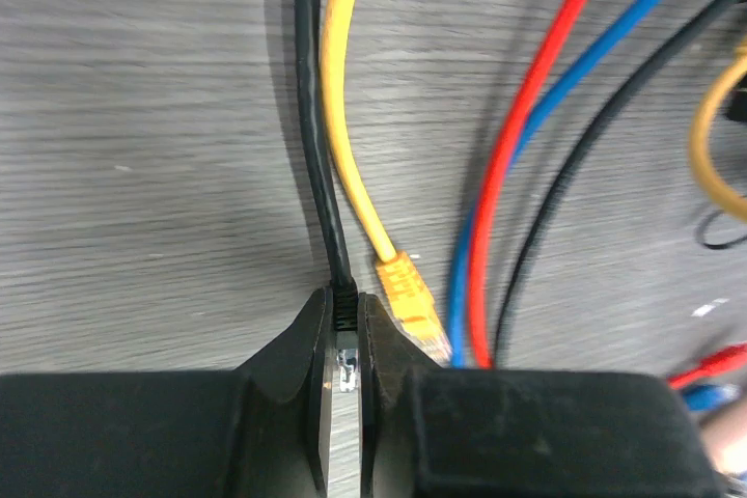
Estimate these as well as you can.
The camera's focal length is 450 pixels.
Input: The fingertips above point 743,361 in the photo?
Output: Yes.
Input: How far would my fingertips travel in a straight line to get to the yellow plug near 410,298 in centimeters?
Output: The yellow plug near 410,298 is 2.4 cm away.
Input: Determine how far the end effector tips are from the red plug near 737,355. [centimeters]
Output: My estimate: 28.5 cm.
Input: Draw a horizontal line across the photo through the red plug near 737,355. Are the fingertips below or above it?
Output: In the photo, the fingertips are above the red plug near 737,355.
